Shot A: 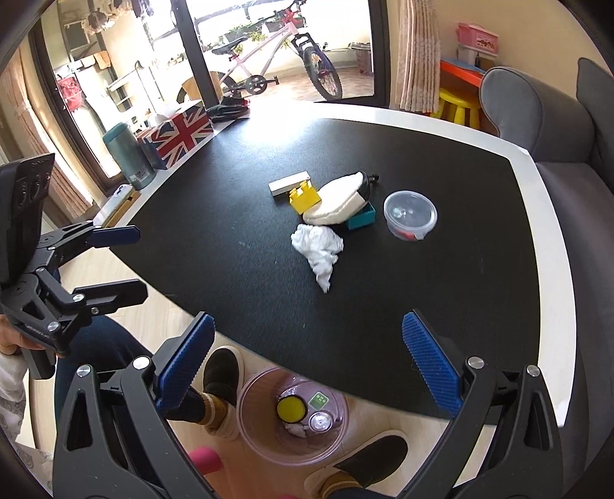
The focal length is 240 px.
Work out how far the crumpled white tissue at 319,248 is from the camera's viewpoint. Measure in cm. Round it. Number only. 23
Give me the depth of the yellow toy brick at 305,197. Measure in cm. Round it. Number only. 26
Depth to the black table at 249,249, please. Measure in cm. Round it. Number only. 27
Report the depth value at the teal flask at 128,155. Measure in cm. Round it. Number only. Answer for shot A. 36
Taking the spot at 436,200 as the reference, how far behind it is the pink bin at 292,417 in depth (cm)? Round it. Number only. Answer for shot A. 22
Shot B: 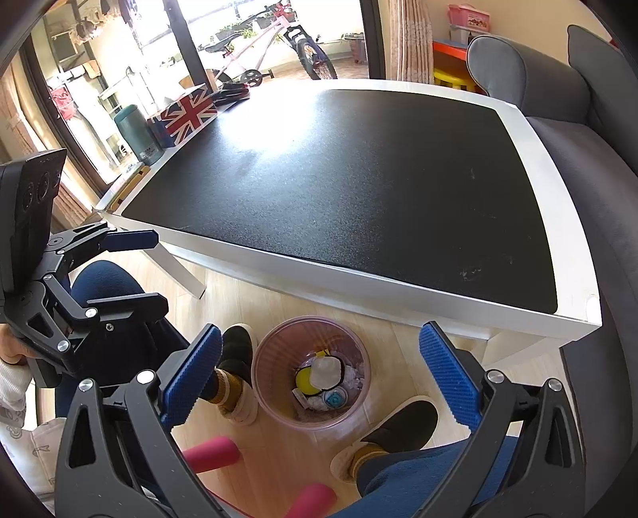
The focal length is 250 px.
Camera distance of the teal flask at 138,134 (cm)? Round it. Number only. 38
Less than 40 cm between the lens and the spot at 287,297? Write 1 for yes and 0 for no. 0
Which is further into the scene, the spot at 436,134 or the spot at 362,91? spot at 362,91
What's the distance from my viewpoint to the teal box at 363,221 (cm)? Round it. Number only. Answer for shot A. 25
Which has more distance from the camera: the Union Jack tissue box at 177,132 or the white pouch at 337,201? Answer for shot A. Union Jack tissue box
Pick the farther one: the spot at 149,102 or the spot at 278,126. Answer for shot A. spot at 149,102
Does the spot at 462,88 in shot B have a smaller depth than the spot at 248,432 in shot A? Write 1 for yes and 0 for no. 0
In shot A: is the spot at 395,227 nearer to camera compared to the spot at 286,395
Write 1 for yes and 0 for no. 1
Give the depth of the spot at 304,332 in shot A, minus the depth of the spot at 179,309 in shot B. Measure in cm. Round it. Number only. -55
